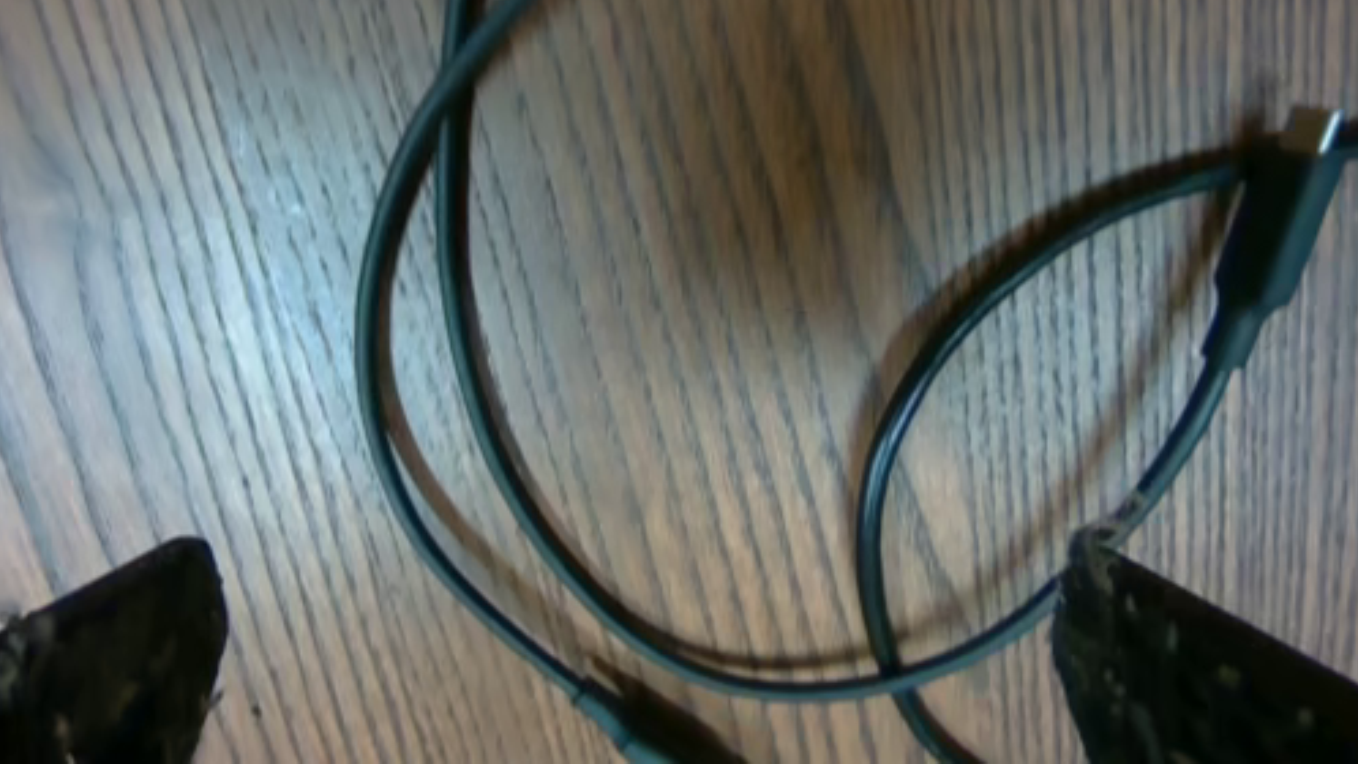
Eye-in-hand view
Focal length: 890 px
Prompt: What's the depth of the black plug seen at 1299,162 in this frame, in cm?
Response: 13.5 centimeters

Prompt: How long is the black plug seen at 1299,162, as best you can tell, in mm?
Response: 42 millimeters

